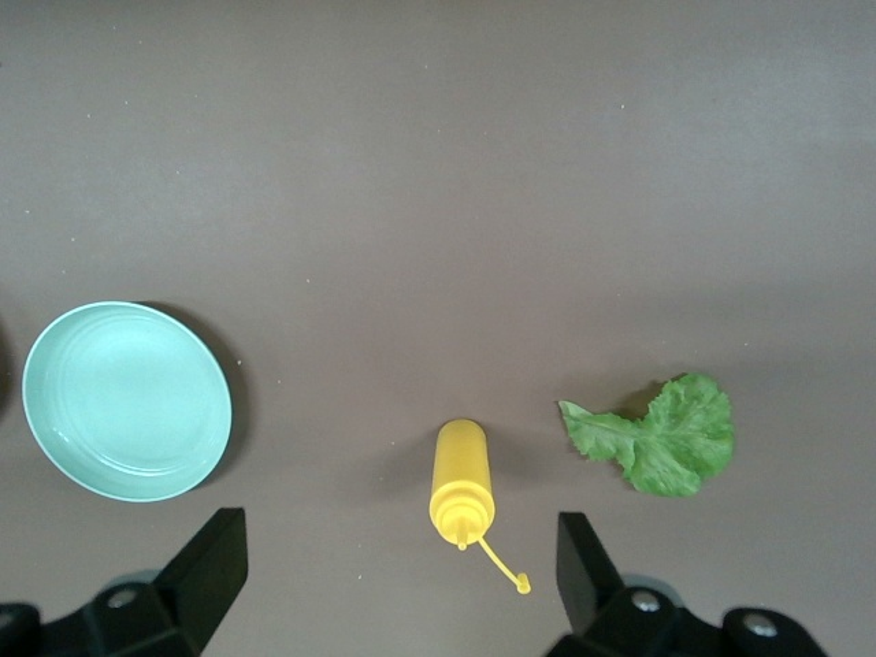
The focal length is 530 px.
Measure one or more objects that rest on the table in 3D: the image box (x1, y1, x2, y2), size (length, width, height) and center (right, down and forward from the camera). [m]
1. yellow squeeze bottle: [430, 419, 531, 594]; [0.091, 0.042, 0.159]; [0.037, 0.125, 0.440] m
2. green lettuce leaf: [558, 374, 734, 497]; [0.150, 0.106, 0.024]; [0.203, 0.106, 0.498] m
3. turquoise plate: [23, 302, 231, 502]; [0.195, 0.190, 0.021]; [-0.298, 0.072, 0.512] m

